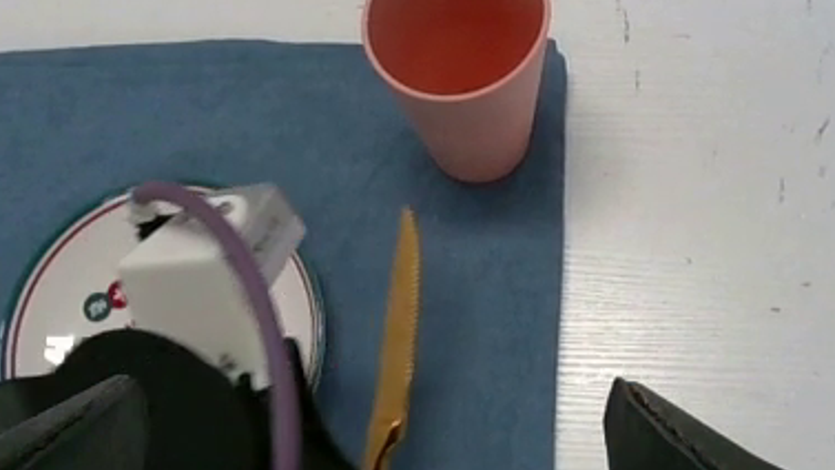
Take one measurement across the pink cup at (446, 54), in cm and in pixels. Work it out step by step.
Real size ≈ 8.4 cm
Edge pixels: (364, 42), (542, 69)
Apparent size = √((542 - 364)² + (69 - 42)²) = 180 px
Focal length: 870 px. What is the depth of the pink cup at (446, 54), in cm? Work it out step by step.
Depth = focal length × real size / apparent size = 870 × 8.4 / 180 = 40.6 cm
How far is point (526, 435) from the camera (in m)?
0.465
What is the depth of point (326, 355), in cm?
49.7
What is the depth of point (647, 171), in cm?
49.4
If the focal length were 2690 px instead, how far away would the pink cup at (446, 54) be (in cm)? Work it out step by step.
Depth = focal length × real size / apparent size = 2690 × 8.4 / 180 = 125.5 cm
